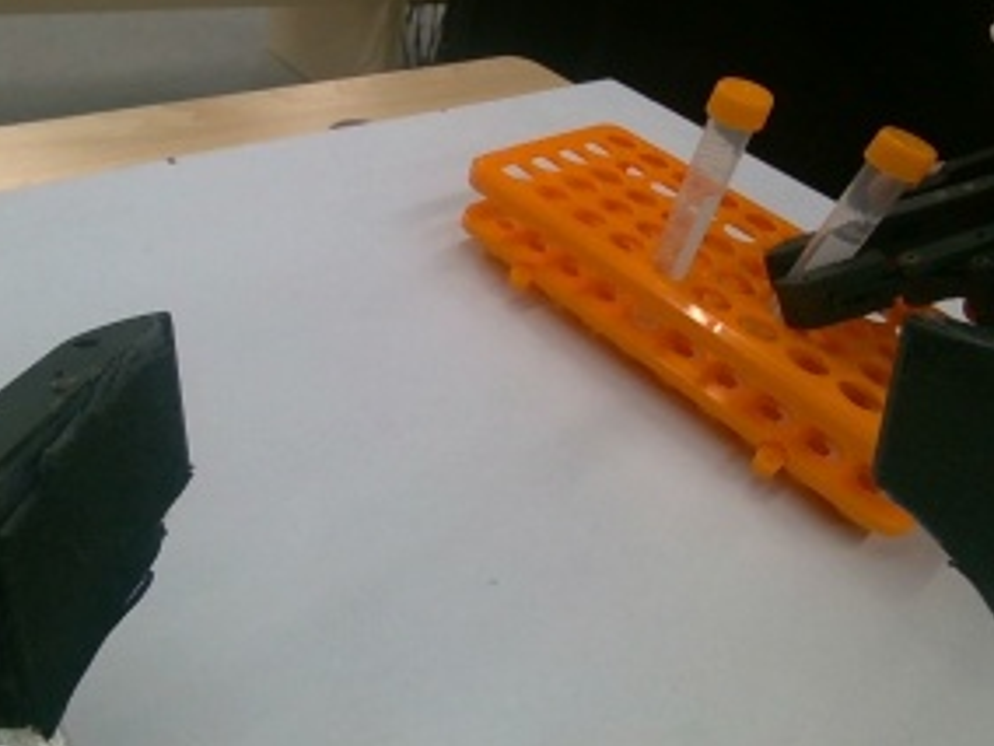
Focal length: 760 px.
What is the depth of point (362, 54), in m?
1.949
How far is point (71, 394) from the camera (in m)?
0.073
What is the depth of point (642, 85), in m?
1.353
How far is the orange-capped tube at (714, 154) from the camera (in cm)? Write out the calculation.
Real size ≈ 7.9 cm
Endpoints: (659, 265), (750, 83)
Size in the image = √((750 - 659)² + (265 - 83)²) = 203 px
Depth = focal length · real size / size in the image = 760 · 7.9 / 203 = 29.6 cm
